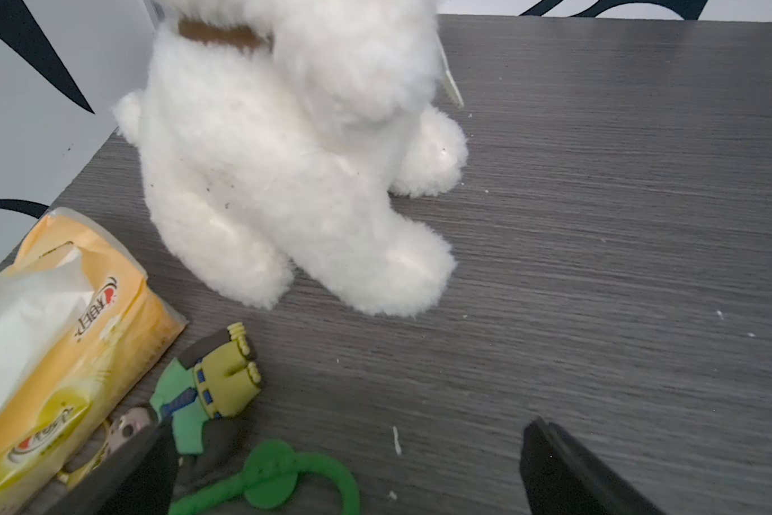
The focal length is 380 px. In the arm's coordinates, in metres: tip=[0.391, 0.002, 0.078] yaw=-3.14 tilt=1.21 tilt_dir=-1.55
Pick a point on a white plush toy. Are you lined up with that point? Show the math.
White plush toy: at (281, 122)
Spot straight below the gripper: (349, 495)
Error right in the image ≈ -0.018 m
Error up in the image ≈ 0.086 m
Image right, in the arm's axes = (cos(yaw), sin(yaw)) = (cos(-3.14), sin(-3.14)) = (-1.000, -0.002)
Image up, in the arm's axes = (-sin(yaw), cos(yaw)) = (0.002, -1.000)
Move = error right × image right + error up × image up = -0.018 × (-1.000, -0.002) + 0.086 × (0.002, -1.000) = (0.018, -0.086) m
Target = tip + move = (0.391, 0.002) + (0.018, -0.086) = (0.409, -0.084) m
Distance to move = √(0.018² + (-0.086)²) = 0.088 m
Lined up (within 0.02 m)? 0.088 ≥ 0.02, so no
